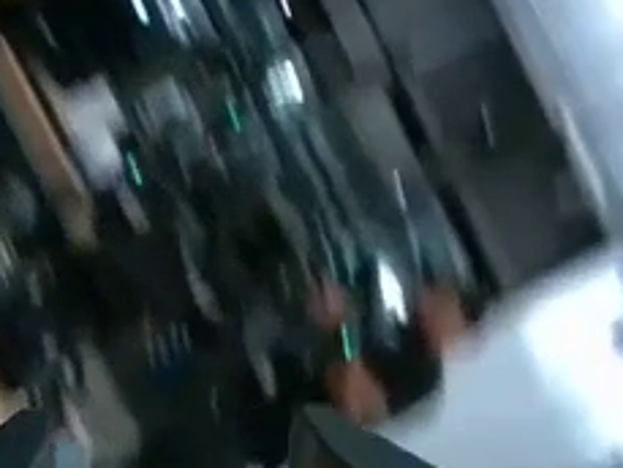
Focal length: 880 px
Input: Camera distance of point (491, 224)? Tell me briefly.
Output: It's about 3.85 m away.
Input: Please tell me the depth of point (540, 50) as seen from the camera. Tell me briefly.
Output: 3.85 m, roughly.
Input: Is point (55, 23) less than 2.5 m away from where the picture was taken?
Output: no
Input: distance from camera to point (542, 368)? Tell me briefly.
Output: 3.73 m, roughly.
